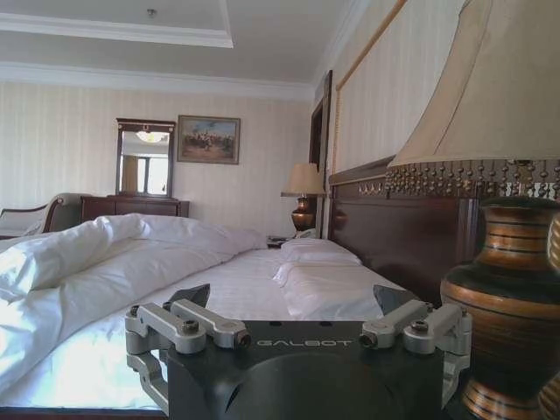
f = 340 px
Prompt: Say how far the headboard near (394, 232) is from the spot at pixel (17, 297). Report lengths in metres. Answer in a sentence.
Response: As the crow flies, the headboard near (394, 232) to the spot at pixel (17, 297) is 1.35 metres.

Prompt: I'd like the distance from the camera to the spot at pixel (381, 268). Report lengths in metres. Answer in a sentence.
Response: The distance between the lens and the spot at pixel (381, 268) is 1.65 metres.

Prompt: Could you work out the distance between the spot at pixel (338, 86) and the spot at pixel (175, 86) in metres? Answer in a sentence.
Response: From the spot at pixel (338, 86) to the spot at pixel (175, 86) it is 2.40 metres.

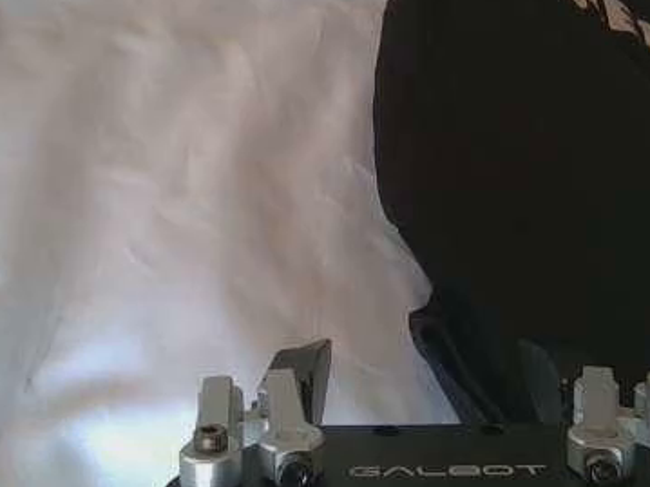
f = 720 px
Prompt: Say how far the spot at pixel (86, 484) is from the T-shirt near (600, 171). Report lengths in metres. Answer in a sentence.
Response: As the crow flies, the spot at pixel (86, 484) to the T-shirt near (600, 171) is 0.28 metres.

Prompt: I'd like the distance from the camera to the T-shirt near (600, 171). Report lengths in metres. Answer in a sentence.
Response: The distance between the lens and the T-shirt near (600, 171) is 0.36 metres.

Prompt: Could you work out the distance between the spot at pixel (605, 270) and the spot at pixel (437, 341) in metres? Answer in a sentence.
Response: From the spot at pixel (605, 270) to the spot at pixel (437, 341) it is 0.11 metres.

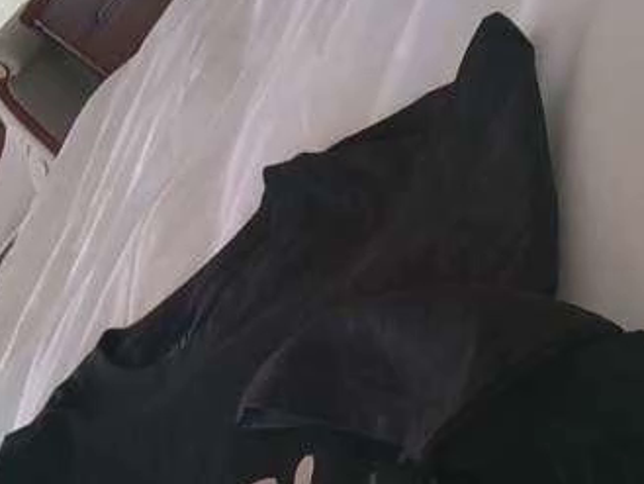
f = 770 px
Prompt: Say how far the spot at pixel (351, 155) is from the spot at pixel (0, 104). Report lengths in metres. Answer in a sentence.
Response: As the crow flies, the spot at pixel (351, 155) to the spot at pixel (0, 104) is 2.75 metres.

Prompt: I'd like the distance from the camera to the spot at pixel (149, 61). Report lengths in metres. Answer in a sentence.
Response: The distance between the lens and the spot at pixel (149, 61) is 1.22 metres.

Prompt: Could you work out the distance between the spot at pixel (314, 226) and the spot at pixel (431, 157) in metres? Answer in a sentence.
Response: From the spot at pixel (314, 226) to the spot at pixel (431, 157) it is 0.08 metres.

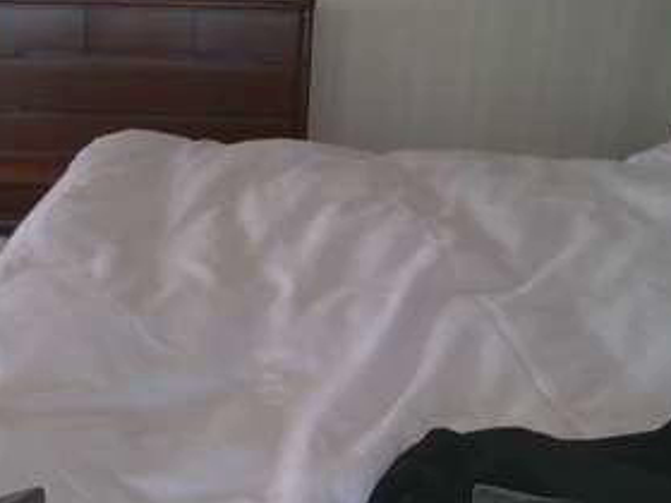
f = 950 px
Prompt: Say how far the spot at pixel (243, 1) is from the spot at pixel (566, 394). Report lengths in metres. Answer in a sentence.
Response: As the crow flies, the spot at pixel (243, 1) to the spot at pixel (566, 394) is 2.61 metres.

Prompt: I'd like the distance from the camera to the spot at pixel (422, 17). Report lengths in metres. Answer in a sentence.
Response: The distance between the lens and the spot at pixel (422, 17) is 3.71 metres.

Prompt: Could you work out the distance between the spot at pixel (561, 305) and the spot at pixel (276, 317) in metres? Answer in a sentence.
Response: From the spot at pixel (561, 305) to the spot at pixel (276, 317) it is 0.27 metres.

